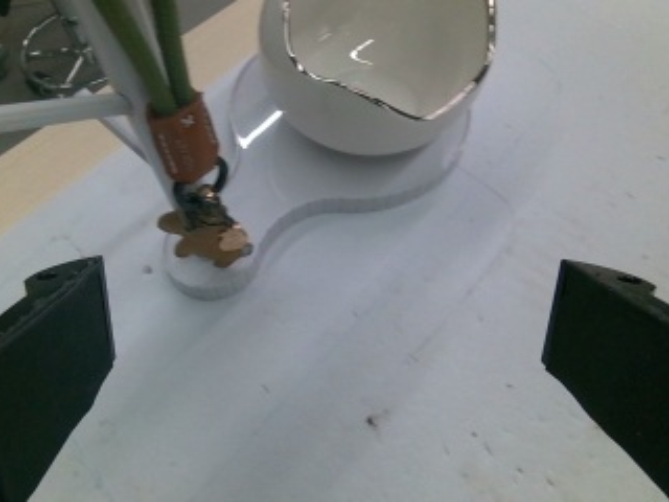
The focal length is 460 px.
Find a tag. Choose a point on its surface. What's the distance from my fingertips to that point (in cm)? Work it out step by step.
Where the fingertips would meet: at (321, 280), depth: about 11.4 cm
Tag: at (185, 141), depth: about 16.2 cm
Forward = object depth - fingertip depth = 16.2 - 11.4 = 4.8 cm
Right of the fingertips: about -4.4 cm
Down from the fingertips: about -4.7 cm
Straight-line distance = sqrt(forward^2 + right^2 + down^2) = sqrt(4.8^2 + (-4.4)^2 + (-4.7)^2) = 8.0 cm
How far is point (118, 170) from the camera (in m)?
0.315
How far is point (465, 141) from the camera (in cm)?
30.7
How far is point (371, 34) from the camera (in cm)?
30.0
